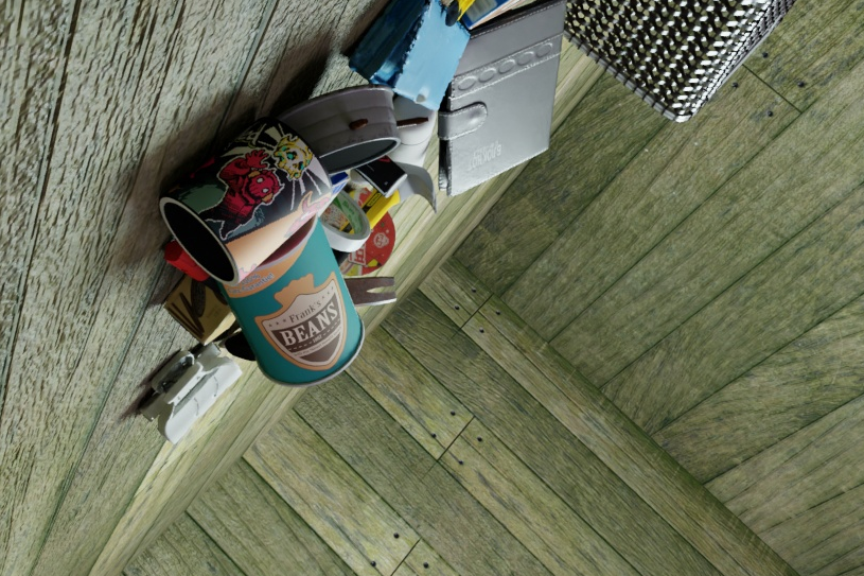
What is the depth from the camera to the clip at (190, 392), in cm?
118.0
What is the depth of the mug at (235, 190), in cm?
72.9
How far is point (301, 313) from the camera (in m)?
0.756
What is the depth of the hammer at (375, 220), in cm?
98.8
